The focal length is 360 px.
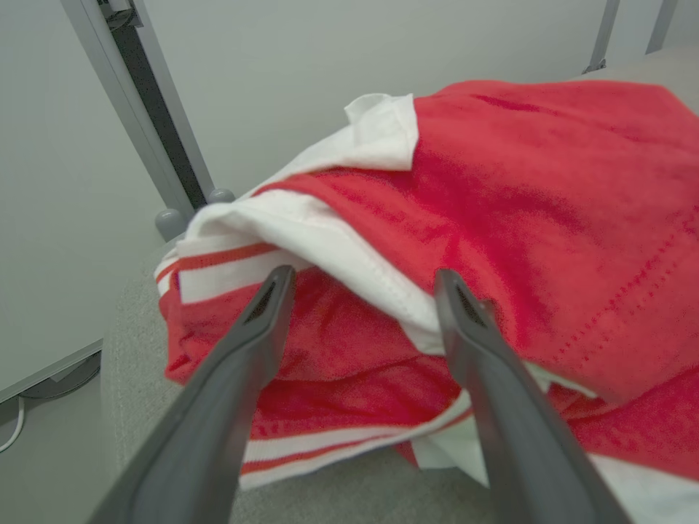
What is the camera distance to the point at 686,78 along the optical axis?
0.40 meters

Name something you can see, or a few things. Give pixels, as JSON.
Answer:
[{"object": "clothing", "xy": [560, 217]}]

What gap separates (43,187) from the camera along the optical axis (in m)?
0.42

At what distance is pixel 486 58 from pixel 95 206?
0.71 meters

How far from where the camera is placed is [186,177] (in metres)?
0.51

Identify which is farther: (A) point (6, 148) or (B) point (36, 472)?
(B) point (36, 472)

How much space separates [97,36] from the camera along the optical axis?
378mm

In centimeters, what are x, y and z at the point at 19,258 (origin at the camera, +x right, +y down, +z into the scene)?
(-40.8, -0.4, 44.3)

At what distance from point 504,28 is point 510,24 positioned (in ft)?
0.05

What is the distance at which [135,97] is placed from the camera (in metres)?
0.43

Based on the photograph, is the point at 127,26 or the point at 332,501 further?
the point at 127,26

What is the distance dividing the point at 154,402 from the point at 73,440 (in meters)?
0.53

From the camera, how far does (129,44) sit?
399 mm

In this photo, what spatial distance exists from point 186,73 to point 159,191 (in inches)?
6.28

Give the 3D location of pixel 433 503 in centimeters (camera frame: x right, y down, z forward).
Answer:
(3.1, 9.0, 12.8)

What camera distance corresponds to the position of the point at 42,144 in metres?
0.40

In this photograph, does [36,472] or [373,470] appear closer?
[373,470]

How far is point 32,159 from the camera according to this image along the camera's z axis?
401 mm
